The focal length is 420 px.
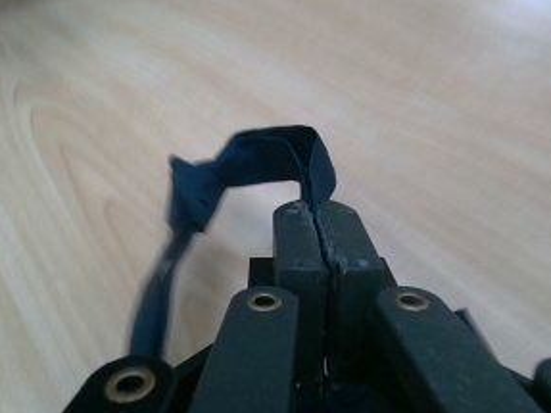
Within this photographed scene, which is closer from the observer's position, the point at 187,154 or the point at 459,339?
the point at 459,339

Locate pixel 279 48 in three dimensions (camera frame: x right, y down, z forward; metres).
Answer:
(0.002, -0.082, 0.220)

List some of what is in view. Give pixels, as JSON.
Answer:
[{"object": "strap", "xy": [262, 158]}]

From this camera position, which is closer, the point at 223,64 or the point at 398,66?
the point at 398,66

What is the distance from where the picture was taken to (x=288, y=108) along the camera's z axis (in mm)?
190

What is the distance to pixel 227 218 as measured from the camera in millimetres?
156

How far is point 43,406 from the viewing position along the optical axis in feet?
0.401

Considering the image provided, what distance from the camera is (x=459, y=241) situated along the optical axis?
0.137 metres

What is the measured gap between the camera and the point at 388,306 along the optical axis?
0.070 meters

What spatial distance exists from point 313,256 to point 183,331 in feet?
0.199

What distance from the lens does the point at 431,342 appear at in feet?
0.197

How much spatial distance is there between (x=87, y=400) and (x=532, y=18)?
24.6 centimetres

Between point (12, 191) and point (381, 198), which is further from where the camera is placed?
point (12, 191)

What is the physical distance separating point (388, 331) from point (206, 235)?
0.321ft

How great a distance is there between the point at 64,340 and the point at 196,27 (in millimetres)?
186

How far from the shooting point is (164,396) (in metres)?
0.054

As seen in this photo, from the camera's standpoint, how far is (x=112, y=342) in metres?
0.129

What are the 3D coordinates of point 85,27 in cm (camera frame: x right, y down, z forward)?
(-11.9, -11.2, 26.4)
